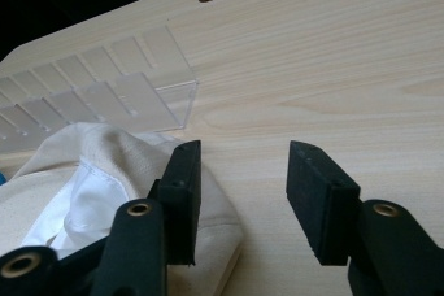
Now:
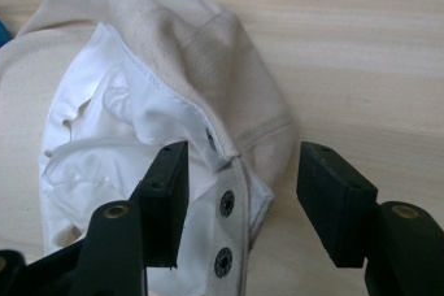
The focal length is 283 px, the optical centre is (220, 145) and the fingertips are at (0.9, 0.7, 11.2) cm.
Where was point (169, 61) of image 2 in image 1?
[109, 158]
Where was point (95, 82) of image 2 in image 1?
[67, 214]
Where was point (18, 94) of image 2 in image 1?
out of view
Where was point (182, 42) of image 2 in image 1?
[125, 148]
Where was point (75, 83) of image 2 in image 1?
[49, 217]
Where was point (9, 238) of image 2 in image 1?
out of view
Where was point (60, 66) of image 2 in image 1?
[40, 204]
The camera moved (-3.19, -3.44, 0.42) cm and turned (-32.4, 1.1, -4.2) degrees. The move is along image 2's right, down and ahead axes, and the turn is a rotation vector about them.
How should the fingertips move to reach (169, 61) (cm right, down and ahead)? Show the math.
Match in image 1: (109, 158)
Lens distortion: small
With the camera's turn undone = (109, 158) rotated by (32.4, -1.1, 4.2) degrees = (90, -28)
Shift in y = -28 - 61 = -89 px
Pixels from centre = -28 - 145 = -173 px
Depth = (focal length · move down - pixels from centre · move ahead) / shift = (283 · (-3.44) - (-173) · 0.42) / (-89) = (-973.52 - (-72.66)) / (-89) = -900.86 / (-89) = 10.1 cm
Right of the camera = (x - centre x) · depth / focal length = (169 - 220) · 10.1 / 283 = -1.8 cm
Down from the camera = (y - centre y) · depth / focal length = (61 - 145) · 10.1 / 283 = -3.0 cm
Offset = (right, down, depth) - fingertips = (-1.8, -3.0, 10.1) - (0.9, 0.7, 11.2) = (-2.7, -3.7, -1.1) cm
Between the fingers? no
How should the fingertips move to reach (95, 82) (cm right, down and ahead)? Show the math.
Match in image 1: (67, 214)
Lens distortion: small
With the camera's turn undone = (67, 214) rotated by (32.4, -1.1, 4.2) degrees = (55, 37)
Shift in y = 37 - 82 = -45 px
Pixels from centre = 37 - 145 = -108 px
Depth = (focal length · move down - pixels from centre · move ahead) / shift = (283 · (-3.44) - (-108) · 0.42) / (-45) = (-973.52 - (-45.36)) / (-45) = -928.16 / (-45) = 20.6 cm
Right of the camera = (x - centre x) · depth / focal length = (95 - 220) · 20.6 / 283 = -9.1 cm
Down from the camera = (y - centre y) · depth / focal length = (82 - 145) · 20.6 / 283 = -4.6 cm
Offset = (right, down, depth) - fingertips = (-9.1, -4.6, 20.6) - (0.9, 0.7, 11.2) = (-10.0, -5.3, 9.4) cm
Between the fingers? no
